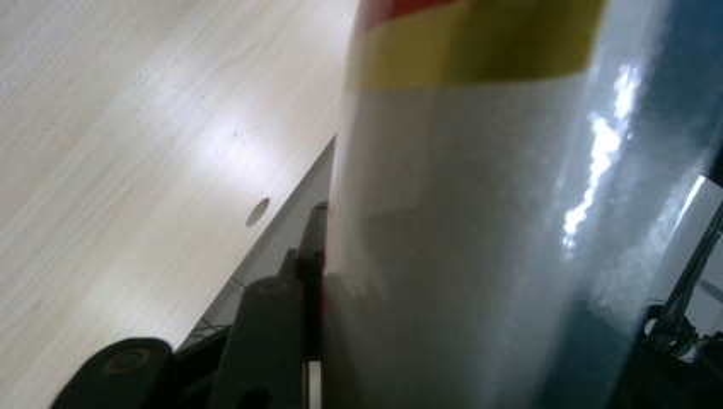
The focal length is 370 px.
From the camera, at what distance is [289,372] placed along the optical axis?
0.184 feet

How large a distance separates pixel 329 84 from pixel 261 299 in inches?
17.41

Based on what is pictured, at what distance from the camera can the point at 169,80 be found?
0.23m

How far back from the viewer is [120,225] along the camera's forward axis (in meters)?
0.27

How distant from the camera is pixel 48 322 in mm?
268

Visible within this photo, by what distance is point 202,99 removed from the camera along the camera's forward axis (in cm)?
27.0

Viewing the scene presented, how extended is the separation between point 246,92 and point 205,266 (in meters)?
0.26

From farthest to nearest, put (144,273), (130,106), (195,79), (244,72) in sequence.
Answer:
(144,273)
(244,72)
(195,79)
(130,106)

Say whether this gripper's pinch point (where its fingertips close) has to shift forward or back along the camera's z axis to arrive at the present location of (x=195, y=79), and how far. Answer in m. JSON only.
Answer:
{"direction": "forward", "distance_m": 0.137}

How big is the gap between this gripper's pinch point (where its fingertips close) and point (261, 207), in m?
0.45

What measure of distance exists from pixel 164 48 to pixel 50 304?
0.20 meters

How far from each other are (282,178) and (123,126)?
0.32m

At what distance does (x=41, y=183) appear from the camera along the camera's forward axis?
193mm

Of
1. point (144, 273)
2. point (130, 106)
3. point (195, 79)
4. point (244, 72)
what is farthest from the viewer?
point (144, 273)

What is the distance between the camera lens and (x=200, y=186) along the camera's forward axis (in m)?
0.34

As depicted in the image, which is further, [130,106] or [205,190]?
[205,190]

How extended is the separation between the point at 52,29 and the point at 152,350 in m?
0.17

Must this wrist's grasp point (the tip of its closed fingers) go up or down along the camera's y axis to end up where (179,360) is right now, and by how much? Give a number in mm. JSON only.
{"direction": "down", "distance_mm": 21}

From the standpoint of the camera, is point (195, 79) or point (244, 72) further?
point (244, 72)

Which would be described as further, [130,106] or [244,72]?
[244,72]

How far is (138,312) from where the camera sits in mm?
389

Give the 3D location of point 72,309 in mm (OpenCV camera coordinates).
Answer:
(-221, 81, 282)

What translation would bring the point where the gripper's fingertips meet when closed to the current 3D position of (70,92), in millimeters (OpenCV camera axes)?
(-149, -61, 65)

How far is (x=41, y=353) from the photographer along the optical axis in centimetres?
28.3

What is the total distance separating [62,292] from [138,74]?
0.17 meters

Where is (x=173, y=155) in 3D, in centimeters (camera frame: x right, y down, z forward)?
(-14.2, -3.7, 27.9)

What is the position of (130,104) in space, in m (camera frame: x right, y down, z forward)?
(-0.134, -0.058, 0.214)
